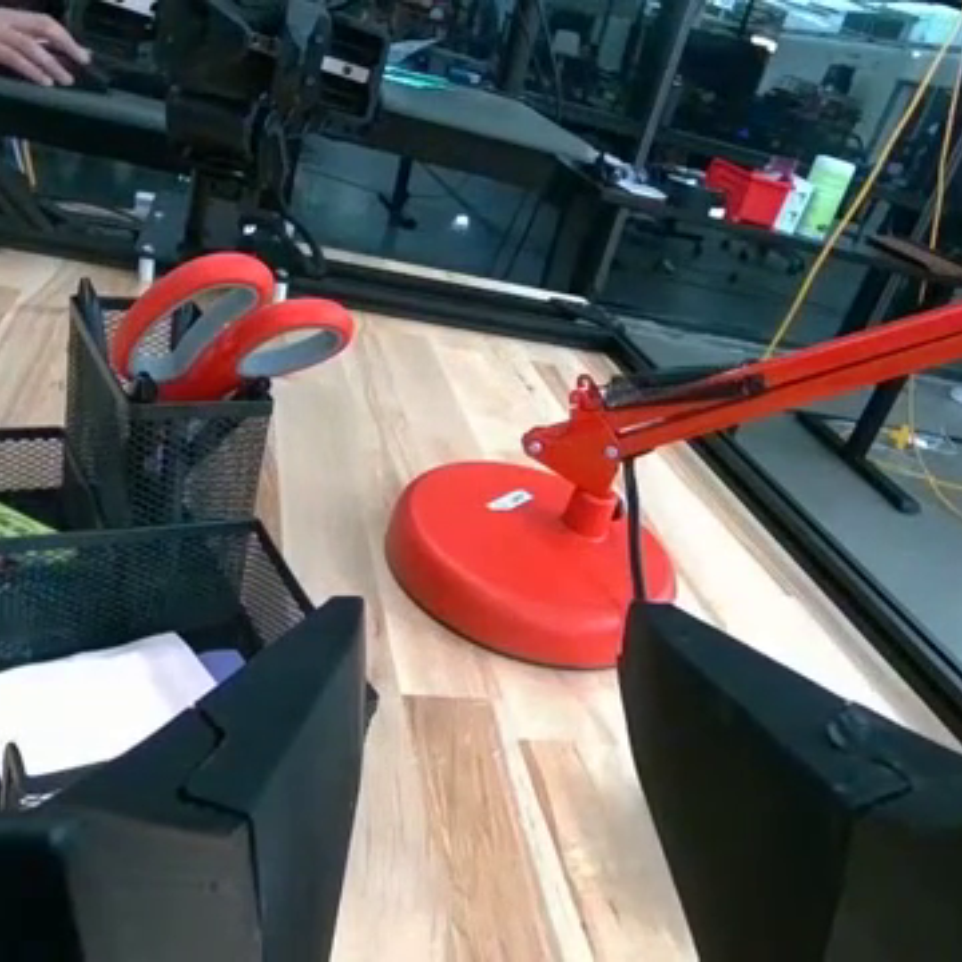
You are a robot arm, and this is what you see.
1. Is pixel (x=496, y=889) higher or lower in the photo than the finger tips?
In the photo, pixel (x=496, y=889) appears lower than the finger tips.
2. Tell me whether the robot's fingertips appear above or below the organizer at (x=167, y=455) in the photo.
In the photo, the robot's fingertips are below the organizer at (x=167, y=455).
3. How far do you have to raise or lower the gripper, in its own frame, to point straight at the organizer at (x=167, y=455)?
The gripper should go 4.5 centimetres down.
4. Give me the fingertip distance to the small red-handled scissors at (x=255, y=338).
I'd put it at 20.4 centimetres.
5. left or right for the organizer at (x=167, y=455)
I'm going with left.
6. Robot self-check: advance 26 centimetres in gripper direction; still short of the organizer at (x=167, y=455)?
no
